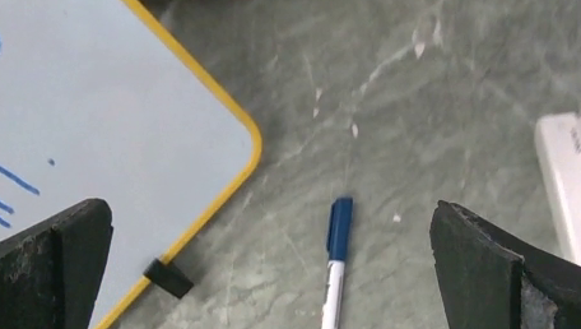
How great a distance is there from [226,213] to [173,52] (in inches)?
4.72

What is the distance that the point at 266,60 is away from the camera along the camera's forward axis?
0.41 m

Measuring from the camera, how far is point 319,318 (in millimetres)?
346

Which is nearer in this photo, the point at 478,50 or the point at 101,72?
the point at 101,72

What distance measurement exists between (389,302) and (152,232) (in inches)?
5.95

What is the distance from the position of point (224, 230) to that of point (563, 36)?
26.3 cm

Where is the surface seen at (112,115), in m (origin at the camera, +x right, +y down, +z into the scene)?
(-0.100, -0.028, 0.311)

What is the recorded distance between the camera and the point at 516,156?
0.35 m

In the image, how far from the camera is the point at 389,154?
369 millimetres

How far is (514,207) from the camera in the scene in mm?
339

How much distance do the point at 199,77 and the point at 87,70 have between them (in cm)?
6.3

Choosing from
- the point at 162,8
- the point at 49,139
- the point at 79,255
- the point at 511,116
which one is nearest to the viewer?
the point at 79,255

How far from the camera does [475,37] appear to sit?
38.1 cm

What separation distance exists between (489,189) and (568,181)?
0.05 meters

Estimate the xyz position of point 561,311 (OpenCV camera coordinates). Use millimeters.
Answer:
(38, 20, 77)

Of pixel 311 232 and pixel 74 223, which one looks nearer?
pixel 74 223

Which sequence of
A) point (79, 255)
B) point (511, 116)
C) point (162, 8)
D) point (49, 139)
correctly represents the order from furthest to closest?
point (162, 8)
point (511, 116)
point (49, 139)
point (79, 255)

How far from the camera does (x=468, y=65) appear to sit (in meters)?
0.38

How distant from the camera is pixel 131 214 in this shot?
333mm

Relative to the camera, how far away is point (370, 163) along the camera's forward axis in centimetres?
37.0

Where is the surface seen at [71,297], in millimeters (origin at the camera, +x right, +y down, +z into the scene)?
(-49, 30, 125)

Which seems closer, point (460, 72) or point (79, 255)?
point (79, 255)

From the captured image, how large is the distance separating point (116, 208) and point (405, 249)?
178 millimetres
